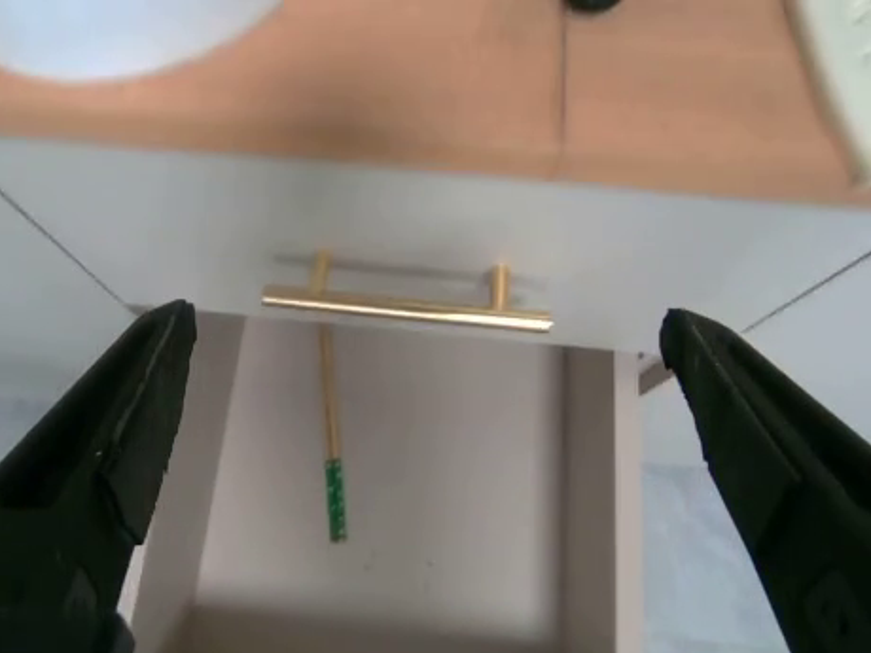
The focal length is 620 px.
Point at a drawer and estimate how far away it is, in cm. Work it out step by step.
Position in the image: (190, 226)
Edge pixels: (32, 216), (807, 285)
Apparent size = √((807 - 32)² + (285 - 216)²) = 778 px
Physical size ≈ 41.1 cm
Depth = focal length · physical size / apparent size = 620 · 41.1 / 778 = 32.8 cm
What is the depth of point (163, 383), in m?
0.104
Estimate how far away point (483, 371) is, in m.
0.594
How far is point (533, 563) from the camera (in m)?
0.541
